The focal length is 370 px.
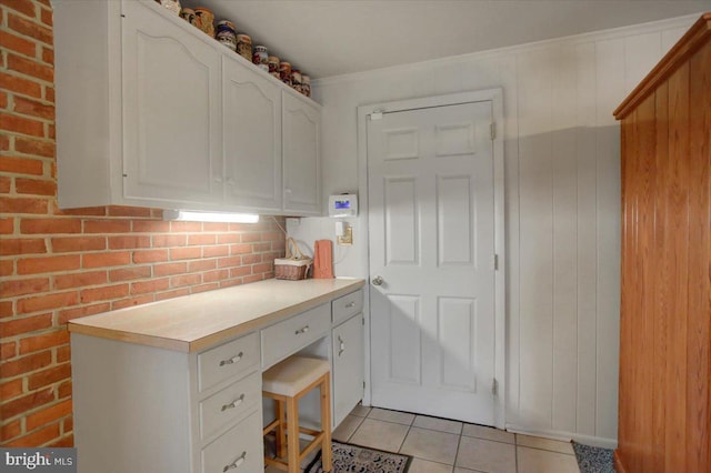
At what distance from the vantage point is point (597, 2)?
177cm

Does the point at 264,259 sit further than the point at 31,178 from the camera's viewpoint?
Yes

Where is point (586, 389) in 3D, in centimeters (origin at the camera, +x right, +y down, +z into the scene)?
(132, 87, 212)

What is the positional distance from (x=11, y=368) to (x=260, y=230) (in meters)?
1.47

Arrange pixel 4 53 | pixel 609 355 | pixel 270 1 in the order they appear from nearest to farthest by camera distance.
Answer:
1. pixel 4 53
2. pixel 270 1
3. pixel 609 355

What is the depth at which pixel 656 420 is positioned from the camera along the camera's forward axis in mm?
1463

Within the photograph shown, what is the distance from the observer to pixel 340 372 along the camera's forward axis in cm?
222

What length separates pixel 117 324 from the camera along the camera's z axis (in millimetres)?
1361

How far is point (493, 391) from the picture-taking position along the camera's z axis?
7.52ft

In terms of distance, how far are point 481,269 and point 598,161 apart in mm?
875

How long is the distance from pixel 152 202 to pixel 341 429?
5.74ft

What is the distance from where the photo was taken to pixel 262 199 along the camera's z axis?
202 cm

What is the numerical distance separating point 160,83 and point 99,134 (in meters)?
0.31

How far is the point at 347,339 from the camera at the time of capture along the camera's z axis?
231cm

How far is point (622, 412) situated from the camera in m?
1.88

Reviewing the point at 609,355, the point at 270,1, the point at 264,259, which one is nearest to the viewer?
the point at 270,1

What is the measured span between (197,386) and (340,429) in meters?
1.37

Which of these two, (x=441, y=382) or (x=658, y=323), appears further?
(x=441, y=382)

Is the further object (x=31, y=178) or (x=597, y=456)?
(x=597, y=456)

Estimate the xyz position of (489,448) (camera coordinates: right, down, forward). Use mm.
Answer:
(757, 1197, 2092)

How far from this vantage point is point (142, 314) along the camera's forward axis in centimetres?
152

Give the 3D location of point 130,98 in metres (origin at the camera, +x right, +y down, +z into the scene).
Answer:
(-0.80, -0.49, 1.31)

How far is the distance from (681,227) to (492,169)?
1.08 m
